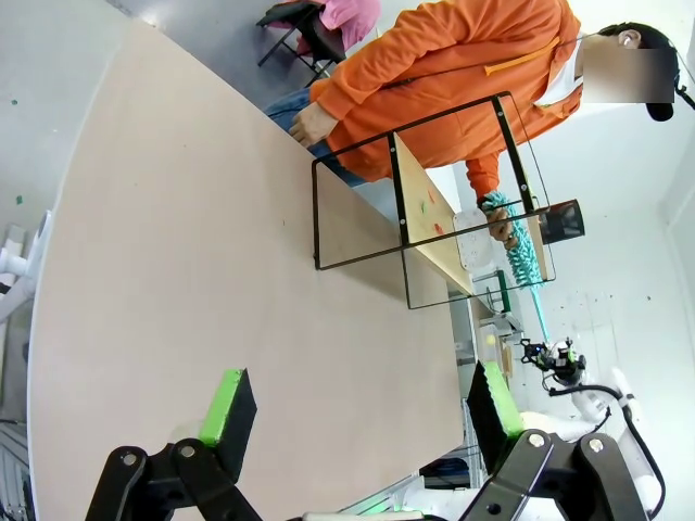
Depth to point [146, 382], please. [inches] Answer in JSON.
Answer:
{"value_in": 12.2}
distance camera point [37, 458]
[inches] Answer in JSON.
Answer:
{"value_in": 7.8}
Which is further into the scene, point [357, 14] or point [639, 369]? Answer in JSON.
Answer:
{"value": "point [639, 369]"}
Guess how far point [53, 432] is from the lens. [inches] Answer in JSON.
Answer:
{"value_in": 8.6}
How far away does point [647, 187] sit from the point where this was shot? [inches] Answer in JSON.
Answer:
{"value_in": 109.8}
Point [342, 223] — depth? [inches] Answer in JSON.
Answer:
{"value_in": 28.7}
